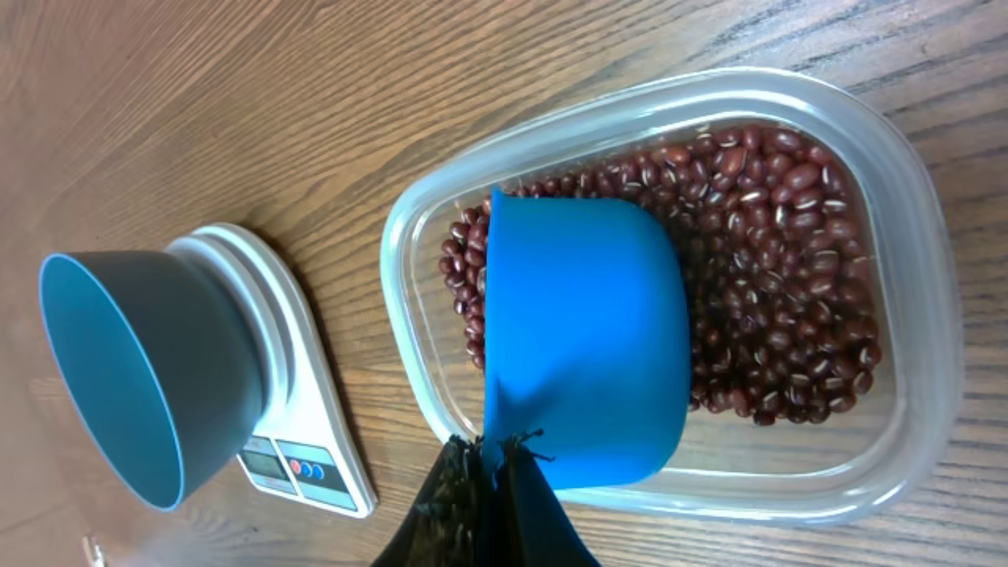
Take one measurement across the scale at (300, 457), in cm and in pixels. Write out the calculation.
Physical span: about 21.8 cm
Edge pixels: (217, 224), (317, 506)
Apparent span = sqrt((317 - 217)^2 + (506 - 224)^2) = 299 px
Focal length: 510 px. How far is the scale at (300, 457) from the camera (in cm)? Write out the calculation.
Distance from the camera = focal length * physical span / apparent span = 510 * 21.8 / 299 = 37.2 cm
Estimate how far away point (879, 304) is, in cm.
13.0
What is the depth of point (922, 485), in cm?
17.4
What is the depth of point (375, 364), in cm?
32.1
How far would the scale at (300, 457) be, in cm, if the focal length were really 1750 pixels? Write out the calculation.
Distance from the camera = focal length * physical span / apparent span = 1750 * 21.8 / 299 = 127.6 cm
